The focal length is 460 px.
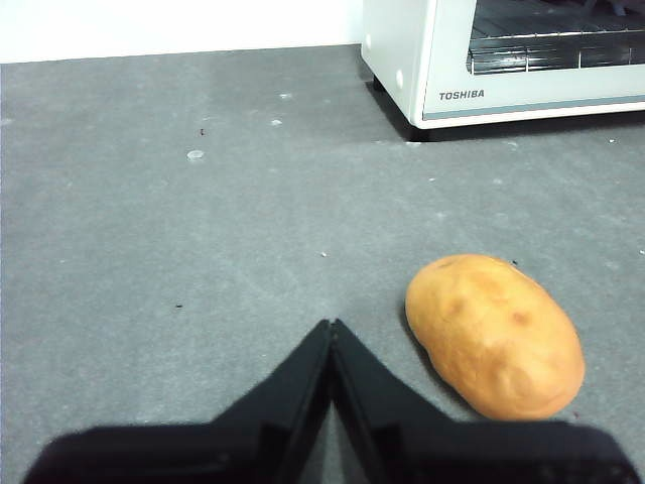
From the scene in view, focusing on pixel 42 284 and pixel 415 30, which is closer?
pixel 42 284

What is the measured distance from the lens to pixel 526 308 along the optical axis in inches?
7.91

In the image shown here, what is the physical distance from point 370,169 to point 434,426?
35.6 cm

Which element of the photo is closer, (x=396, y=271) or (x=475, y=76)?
(x=396, y=271)

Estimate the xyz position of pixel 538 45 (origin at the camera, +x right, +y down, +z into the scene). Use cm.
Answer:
(17.1, -16.2, 37.8)

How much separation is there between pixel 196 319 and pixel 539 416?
7.23 inches

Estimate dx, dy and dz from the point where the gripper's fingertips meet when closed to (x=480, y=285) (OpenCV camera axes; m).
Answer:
(0.069, -0.010, 0.090)

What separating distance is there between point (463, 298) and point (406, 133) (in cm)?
28.0

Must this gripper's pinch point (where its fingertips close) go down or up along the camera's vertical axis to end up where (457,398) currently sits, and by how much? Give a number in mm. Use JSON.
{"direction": "down", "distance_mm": 46}

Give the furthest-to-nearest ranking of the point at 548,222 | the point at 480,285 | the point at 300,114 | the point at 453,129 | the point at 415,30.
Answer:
the point at 300,114, the point at 453,129, the point at 415,30, the point at 548,222, the point at 480,285

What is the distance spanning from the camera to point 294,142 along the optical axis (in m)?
0.445

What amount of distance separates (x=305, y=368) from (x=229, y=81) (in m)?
0.548

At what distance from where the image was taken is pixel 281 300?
0.914 feet

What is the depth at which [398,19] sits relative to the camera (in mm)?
424

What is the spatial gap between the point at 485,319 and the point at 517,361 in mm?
21

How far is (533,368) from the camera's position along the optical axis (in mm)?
185

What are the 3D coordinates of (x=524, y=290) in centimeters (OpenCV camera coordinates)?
(8.9, 2.2, 21.0)

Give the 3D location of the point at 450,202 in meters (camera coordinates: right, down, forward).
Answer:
(0.095, -0.032, 0.360)

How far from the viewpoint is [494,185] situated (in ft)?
1.239

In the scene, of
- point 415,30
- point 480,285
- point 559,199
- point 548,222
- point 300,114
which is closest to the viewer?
point 480,285

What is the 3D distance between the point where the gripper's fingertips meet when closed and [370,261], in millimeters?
185

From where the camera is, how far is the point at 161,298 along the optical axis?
0.280 metres

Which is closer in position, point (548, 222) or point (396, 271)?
point (396, 271)

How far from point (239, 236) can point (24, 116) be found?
34.1 cm

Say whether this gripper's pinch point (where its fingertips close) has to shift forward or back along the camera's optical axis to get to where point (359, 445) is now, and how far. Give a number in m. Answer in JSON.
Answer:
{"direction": "back", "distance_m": 0.038}

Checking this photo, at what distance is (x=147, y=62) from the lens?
636mm

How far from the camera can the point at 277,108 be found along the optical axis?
512mm
